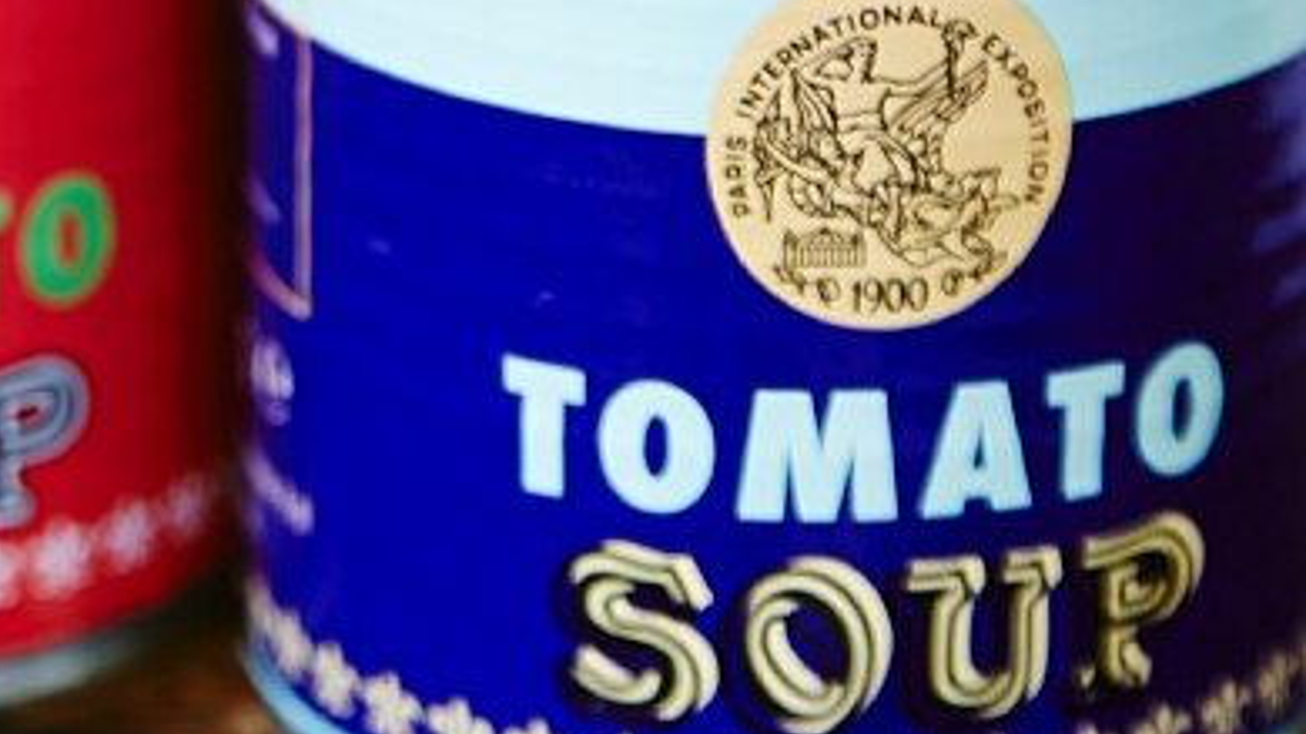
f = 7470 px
| the gold medallion seal seen at (889, 145) distance from lens (cm) | 42.8 |
| the surface at (969, 638) camera range (cm) | 43.8 |
| the surface at (862, 273) ↔ the surface at (925, 715) distance (cm) | 2.9 |
| the surface at (862, 273) camera distance (cm) | 43.1 |
| distance camera to the surface at (925, 715) (cm) | 44.0 |
| distance from camera to the surface at (1210, 316) (cm) | 44.0 |
